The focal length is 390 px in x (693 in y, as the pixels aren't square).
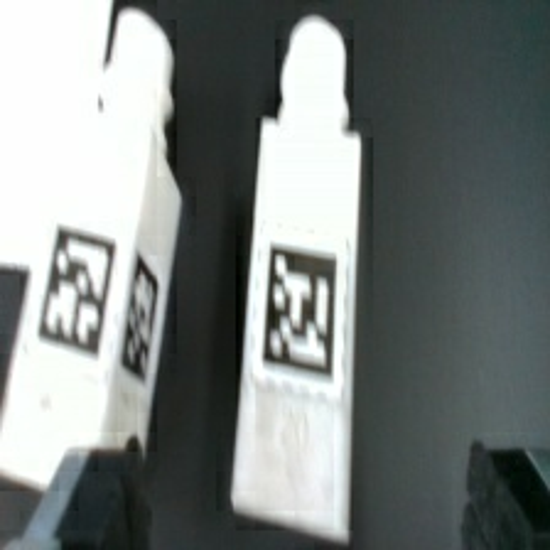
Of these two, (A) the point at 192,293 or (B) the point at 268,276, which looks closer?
(B) the point at 268,276

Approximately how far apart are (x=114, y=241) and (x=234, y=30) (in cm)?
7.6

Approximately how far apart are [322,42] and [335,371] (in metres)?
0.07

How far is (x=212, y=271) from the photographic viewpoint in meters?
0.15

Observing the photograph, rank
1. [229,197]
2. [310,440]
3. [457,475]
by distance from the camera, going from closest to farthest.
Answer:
[310,440] < [457,475] < [229,197]

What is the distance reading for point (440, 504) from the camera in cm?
12.9

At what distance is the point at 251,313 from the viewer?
112 millimetres

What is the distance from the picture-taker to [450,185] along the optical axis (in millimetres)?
149

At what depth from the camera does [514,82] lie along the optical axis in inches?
6.12

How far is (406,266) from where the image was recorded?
0.14 meters

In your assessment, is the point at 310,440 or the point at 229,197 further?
the point at 229,197

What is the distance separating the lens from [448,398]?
136mm

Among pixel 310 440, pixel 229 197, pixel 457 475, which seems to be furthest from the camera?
pixel 229 197

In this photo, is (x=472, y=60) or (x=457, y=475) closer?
(x=457, y=475)

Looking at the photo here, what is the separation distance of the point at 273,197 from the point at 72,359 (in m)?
0.07

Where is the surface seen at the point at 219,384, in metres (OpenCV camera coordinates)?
(-0.021, 0.023, 0.140)

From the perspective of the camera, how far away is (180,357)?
0.467 ft

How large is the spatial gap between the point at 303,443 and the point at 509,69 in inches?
4.87

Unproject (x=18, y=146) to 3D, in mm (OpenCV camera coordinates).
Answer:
(-107, -29, 160)

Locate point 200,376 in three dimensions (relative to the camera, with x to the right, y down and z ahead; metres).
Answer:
(-0.029, 0.022, 0.141)

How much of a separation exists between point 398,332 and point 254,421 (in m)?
0.06

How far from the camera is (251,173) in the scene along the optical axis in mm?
154

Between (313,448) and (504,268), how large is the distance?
0.09m
